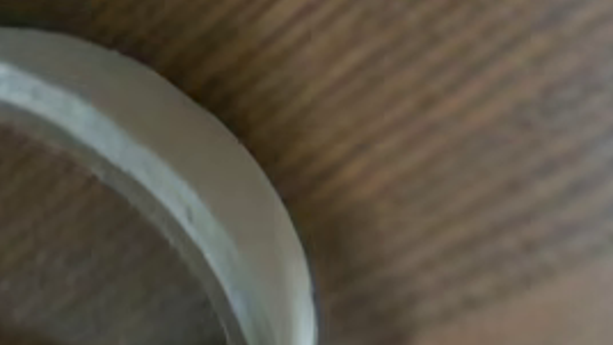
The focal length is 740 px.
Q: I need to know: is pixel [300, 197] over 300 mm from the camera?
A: No.
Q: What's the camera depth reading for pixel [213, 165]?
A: ~101 mm.
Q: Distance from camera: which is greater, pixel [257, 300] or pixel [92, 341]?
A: Pixel [92, 341].
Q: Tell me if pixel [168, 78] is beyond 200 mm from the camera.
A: No.
